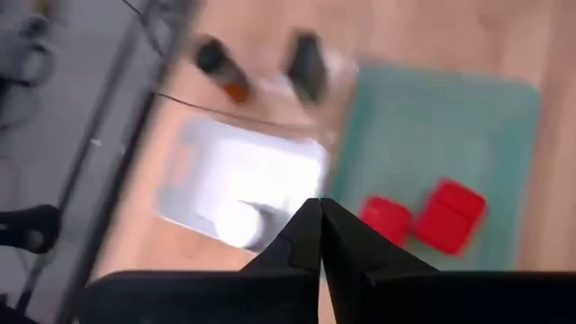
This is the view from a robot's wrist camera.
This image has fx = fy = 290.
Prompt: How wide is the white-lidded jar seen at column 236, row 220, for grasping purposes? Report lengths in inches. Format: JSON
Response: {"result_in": 1.9}

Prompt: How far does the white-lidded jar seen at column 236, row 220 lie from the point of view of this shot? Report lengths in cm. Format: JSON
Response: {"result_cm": 29.2}

